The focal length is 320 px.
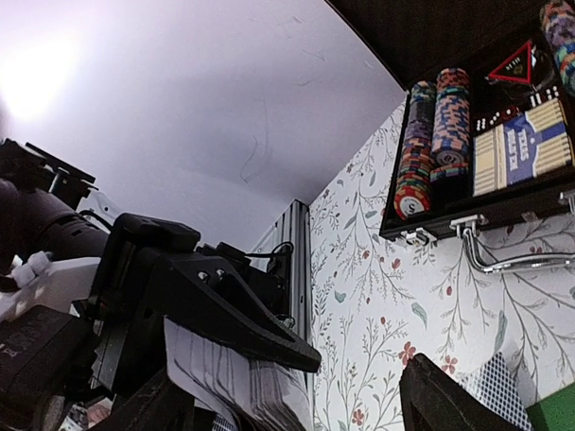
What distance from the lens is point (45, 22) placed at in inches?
16.83

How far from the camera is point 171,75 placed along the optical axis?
511 mm

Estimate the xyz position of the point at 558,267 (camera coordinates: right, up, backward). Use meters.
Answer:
(0.179, -0.036, -0.159)

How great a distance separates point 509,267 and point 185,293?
0.210m

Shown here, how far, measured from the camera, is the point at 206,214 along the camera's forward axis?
0.714 meters

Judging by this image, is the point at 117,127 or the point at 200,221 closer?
the point at 117,127

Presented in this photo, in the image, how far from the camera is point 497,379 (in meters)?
0.159

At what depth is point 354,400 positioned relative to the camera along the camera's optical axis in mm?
267

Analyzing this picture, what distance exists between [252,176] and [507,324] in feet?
1.760

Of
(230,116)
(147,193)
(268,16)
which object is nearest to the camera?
(268,16)

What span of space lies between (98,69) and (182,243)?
550 mm

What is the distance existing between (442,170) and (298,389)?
0.730 ft

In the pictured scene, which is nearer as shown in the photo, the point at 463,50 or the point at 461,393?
the point at 461,393

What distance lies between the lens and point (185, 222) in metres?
0.735

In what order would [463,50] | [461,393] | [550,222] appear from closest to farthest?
[461,393] < [550,222] < [463,50]

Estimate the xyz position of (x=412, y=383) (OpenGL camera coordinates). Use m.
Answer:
(0.039, -0.053, -0.086)

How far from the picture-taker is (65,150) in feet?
2.017

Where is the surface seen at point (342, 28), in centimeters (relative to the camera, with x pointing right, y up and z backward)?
(8.7, 29.6, -44.7)

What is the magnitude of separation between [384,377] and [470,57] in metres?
0.346

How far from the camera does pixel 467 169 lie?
0.811 ft

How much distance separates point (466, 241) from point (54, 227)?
27.9 centimetres

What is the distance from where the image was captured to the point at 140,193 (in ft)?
2.244

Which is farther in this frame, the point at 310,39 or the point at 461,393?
the point at 310,39
